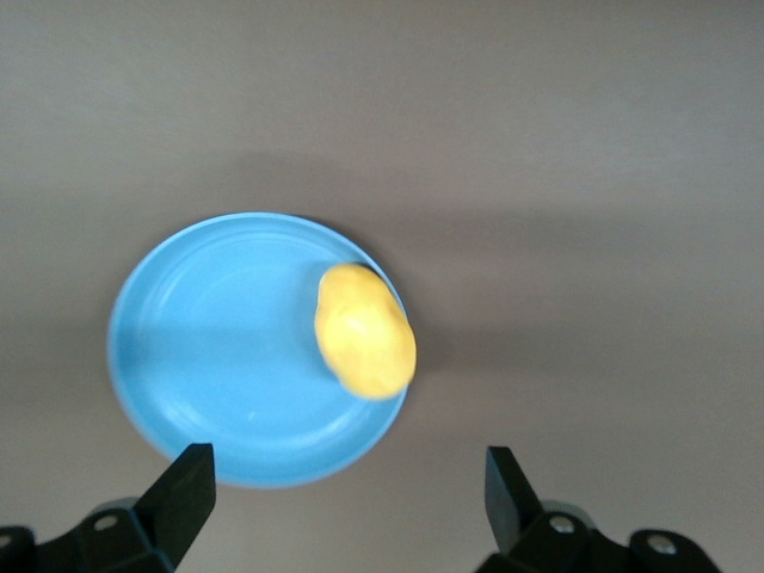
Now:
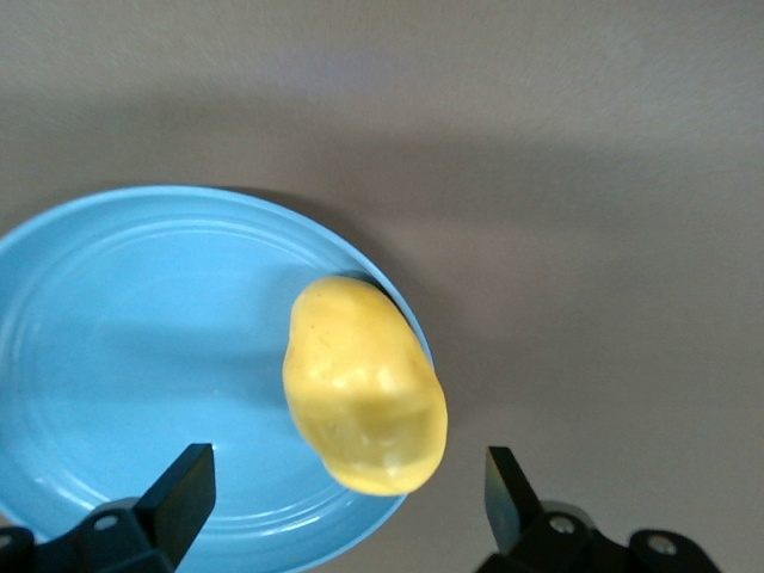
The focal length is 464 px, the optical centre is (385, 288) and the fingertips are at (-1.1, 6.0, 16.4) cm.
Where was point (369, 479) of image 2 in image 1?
[369, 385]
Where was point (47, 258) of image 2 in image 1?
[173, 260]
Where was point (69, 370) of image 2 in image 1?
[181, 329]
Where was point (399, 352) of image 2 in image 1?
[382, 301]
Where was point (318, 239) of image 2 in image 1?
[335, 243]
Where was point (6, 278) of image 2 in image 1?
[151, 272]
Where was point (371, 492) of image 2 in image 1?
[372, 395]
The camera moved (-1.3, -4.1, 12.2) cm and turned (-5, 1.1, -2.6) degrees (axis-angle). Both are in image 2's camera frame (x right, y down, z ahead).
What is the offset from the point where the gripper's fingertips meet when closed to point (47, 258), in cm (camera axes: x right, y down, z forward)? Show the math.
Same point in image 1: (173, 260)
Lens distortion: small
With the camera's turn undone = (173, 260) rotated by (5, -1.1, 2.6) degrees = (162, 209)
Parallax in x = 162 − 47 = 115 px
Pixels from centre = 162 − 385 = -223 px
Depth = (focal length × move right − pixels from centre × move ahead) ÷ parallax = (464 × (-1.3) − (-223) × 12.2) ÷ 115 = (-603.2 − (-2720.6)) ÷ 115 = 2117.4 ÷ 115 = 18.4 cm
Right of the camera ≈ -13.6 cm
Down from the camera ≈ -1.2 cm
From the fingertips = (right, down, depth) − fingertips = (-13.6, -1.2, 18.4) − (-1.1, 6.0, 16.4) = (-12.5, -7.2, 2.0) cm
Would the fingertips close on that exact spot? no
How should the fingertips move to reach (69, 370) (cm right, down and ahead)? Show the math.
Same point in image 1: (181, 329)
Lens distortion: small
With the camera's turn undone = (181, 329) rotated by (5, -1.1, 2.6) degrees = (170, 279)
Parallax in x = 170 − 69 = 101 px
Pixels from centre = 170 − 385 = -215 px
Depth = (focal length × move right − pixels from centre × move ahead) ÷ parallax = (464 × (-1.3) − (-215) × 12.2) ÷ 101 = (-603.2 − (-2623)) ÷ 101 = 2019.8 ÷ 101 = 20.0 cm
Right of the camera ≈ -13.8 cm
Down from the camera ≈ 3.6 cm
From the fingertips = (right, down, depth) − fingertips = (-13.8, 3.6, 20.0) − (-1.1, 6.0, 16.4) = (-12.7, -2.4, 3.6) cm
Would the fingertips close on that exact spot? no
